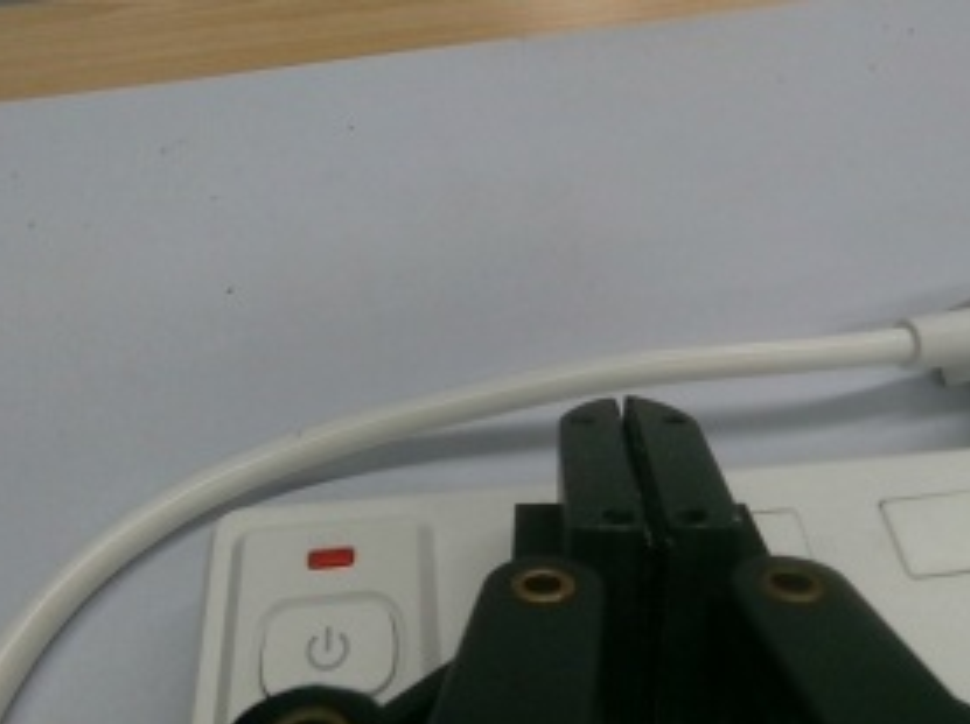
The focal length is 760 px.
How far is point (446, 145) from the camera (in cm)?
20.9
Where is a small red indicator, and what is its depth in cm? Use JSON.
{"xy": [327, 557], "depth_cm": 11.3}
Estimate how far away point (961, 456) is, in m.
0.13
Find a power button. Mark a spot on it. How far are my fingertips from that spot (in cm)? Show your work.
Where the fingertips would meet: pixel (608, 470), depth ≈ 11.4 cm
Power button: pixel (327, 634), depth ≈ 10.6 cm
Forward = object depth − fingertip depth = 10.6 − 11.4 = -0.8 cm
Right of the fingertips ≈ -4.0 cm
Down from the fingertips ≈ 2.3 cm
Total distance = √(forward² + right² + down²) = √((-0.8)² + (-4.0)² + 2.3²) = 4.7 cm
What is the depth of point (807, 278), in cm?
19.0
